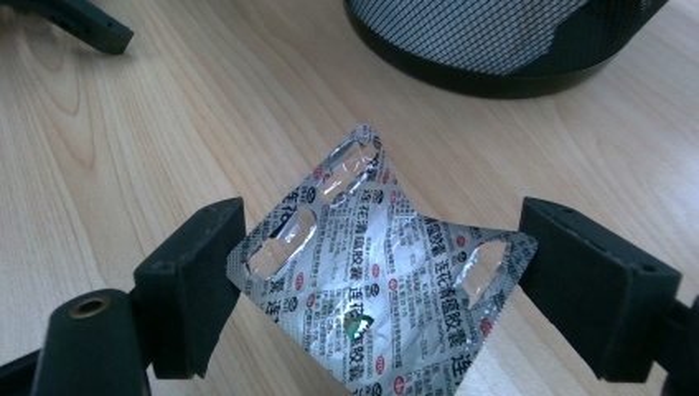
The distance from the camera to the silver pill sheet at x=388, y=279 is 8.6 cm.
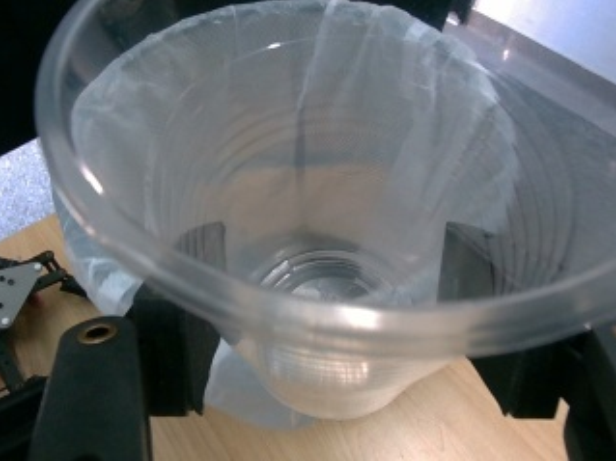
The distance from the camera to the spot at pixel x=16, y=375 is 36.3 cm.
